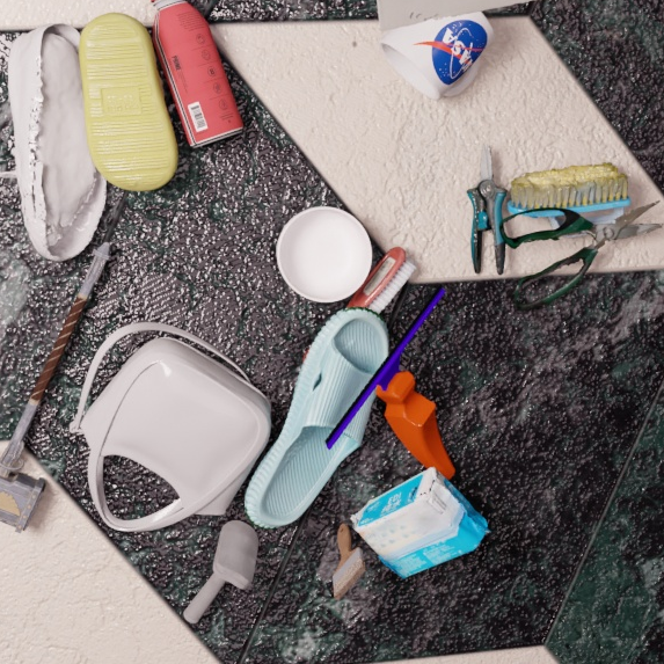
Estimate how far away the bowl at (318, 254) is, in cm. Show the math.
Endpoints: (275, 254), (373, 254)
Physical size ≈ 10.8 cm
Apparent size = 373 - 275 = 98 px
Focal length ≈ 1060 px
Distance = focal length * physical size / apparent size = 1060 * 10.8 / 98 = 116.8 cm
